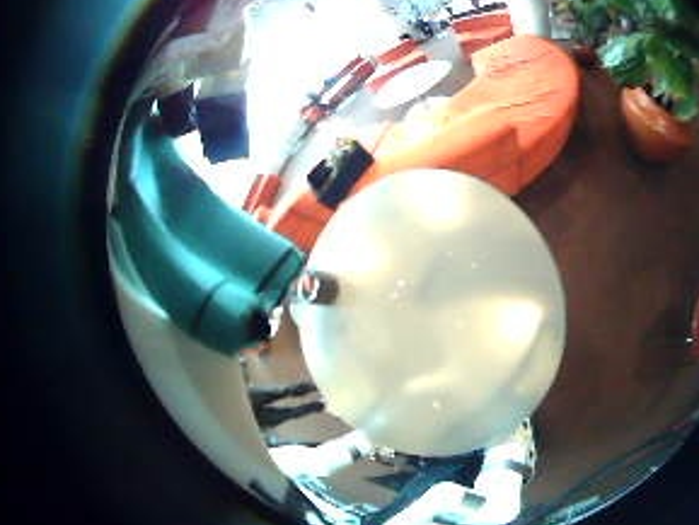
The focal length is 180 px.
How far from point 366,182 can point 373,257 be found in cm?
51.9

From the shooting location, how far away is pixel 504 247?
0.297 metres

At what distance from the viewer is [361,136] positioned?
1632 millimetres

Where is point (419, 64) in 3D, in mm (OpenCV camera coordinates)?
(682, -2919, 1559)

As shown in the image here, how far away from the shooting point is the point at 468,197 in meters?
0.377

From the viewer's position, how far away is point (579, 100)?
0.528 ft

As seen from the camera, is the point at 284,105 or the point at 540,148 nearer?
the point at 540,148

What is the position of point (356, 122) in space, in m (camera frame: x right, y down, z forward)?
(-0.090, -2.524, 2.837)

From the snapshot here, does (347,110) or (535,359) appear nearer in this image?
(535,359)

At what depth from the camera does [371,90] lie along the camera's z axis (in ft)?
7.854

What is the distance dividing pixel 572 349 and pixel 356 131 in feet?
8.665

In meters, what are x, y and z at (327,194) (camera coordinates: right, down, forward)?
(-0.128, -0.339, 0.944)

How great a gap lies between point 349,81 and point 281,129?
7.295 ft

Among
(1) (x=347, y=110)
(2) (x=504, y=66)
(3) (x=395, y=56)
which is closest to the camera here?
(2) (x=504, y=66)

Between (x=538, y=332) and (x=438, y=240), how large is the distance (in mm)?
322

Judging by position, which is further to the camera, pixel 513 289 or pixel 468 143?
pixel 468 143

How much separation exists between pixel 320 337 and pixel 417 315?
418 mm

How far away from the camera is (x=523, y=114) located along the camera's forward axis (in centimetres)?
44.5

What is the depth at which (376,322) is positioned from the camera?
1.763 ft

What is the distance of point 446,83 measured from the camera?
1376 mm

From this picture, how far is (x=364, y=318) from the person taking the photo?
0.574 meters

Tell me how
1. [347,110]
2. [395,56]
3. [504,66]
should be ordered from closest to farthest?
1. [504,66]
2. [395,56]
3. [347,110]

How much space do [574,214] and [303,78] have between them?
6.232m
